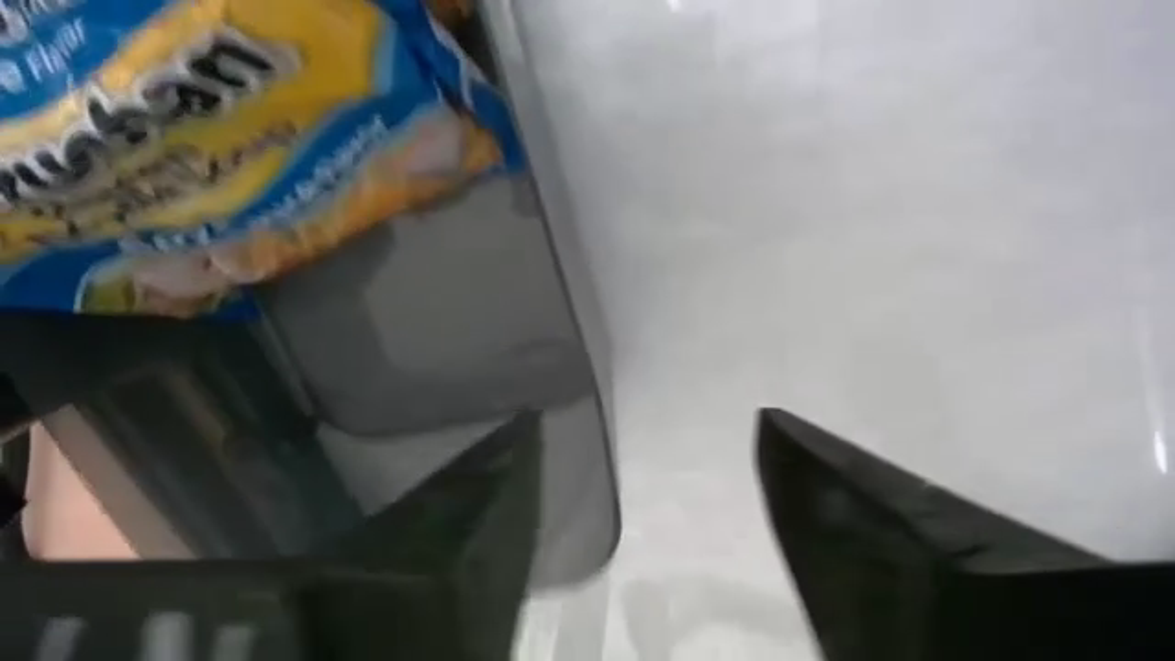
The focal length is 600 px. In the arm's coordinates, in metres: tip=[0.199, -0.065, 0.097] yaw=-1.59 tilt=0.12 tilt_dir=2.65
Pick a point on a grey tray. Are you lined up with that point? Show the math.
Grey tray: pixel (459, 314)
Spot straight below the gripper: (639, 254)
Error right in the picture ≈ -0.066 m
Error up in the picture ≈ -0.024 m
Picture right, in the arm's axes = (cos(yaw), sin(yaw)) = (cos(-1.59), sin(-1.59)) = (-0.019, -1.000)
Picture up, in the arm's axes = (-sin(yaw), cos(yaw)) = (1.000, -0.019)
Move = error right × picture right + error up × picture up = -0.066 × (-0.019, -1.000) + (-0.024) × (1.000, -0.019) = (-0.023, 0.066) m
Target = tip + move = (0.199, -0.065) + (-0.023, 0.066) = (0.176, 0.001) m
Length of the move = √((-0.023)² + 0.066²) = 0.070 m
Lined up (within 0.02 m)? 0.070 ≥ 0.02, so no
